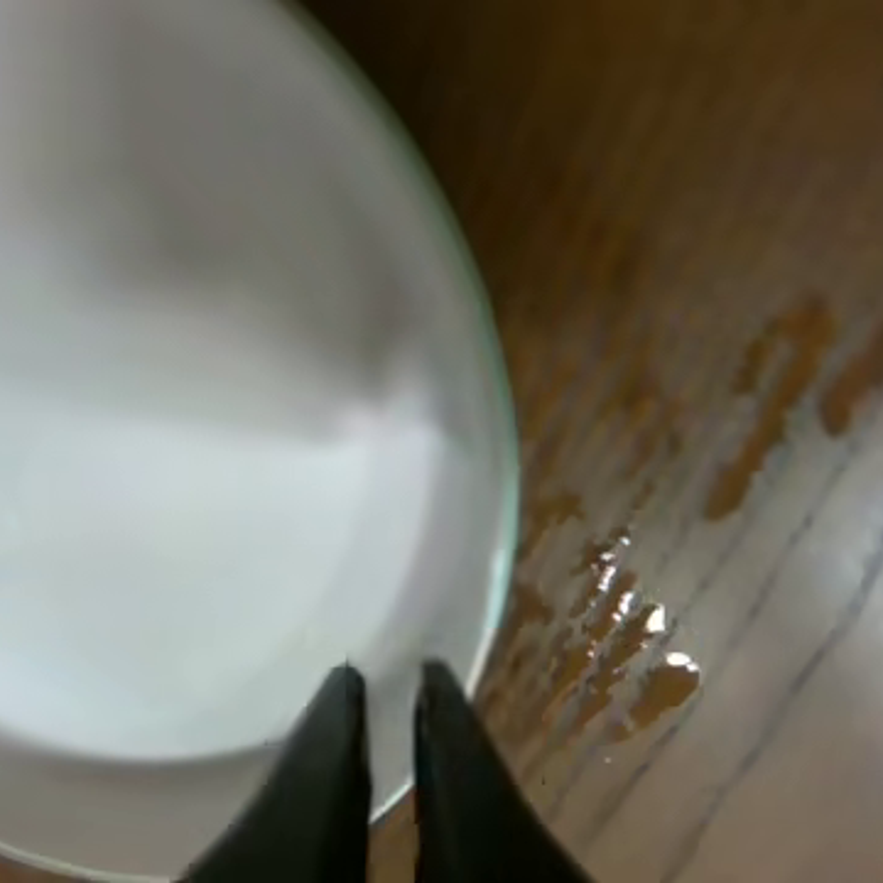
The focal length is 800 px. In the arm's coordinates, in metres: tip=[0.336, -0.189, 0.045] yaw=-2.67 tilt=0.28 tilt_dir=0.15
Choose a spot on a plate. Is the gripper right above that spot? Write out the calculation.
Plate: pixel (60, 437)
Where the gripper would land: (452, 550)
Gap right in the picture: about -0.079 m
Gap up in the picture: about 0.013 m
Picture right, in the arm's axes = (cos(yaw), sin(yaw)) = (cos(-2.67), sin(-2.67)) = (-0.891, -0.454)
Picture up, in the arm's axes = (-sin(yaw), cos(yaw)) = (0.454, -0.891)
Move = gap right * picture right + gap up * picture up = -0.079 * (-0.891, -0.454) + 0.013 * (0.454, -0.891) = (0.076, 0.024) m
Goal = tip + move = (0.336, -0.189) + (0.076, 0.024) = (0.412, -0.165) m
Distance to move = sqrt(0.076^2 + 0.024^2) = 0.080 m
Lined up (within 0.02 m)? 0.080 >= 0.02, so no
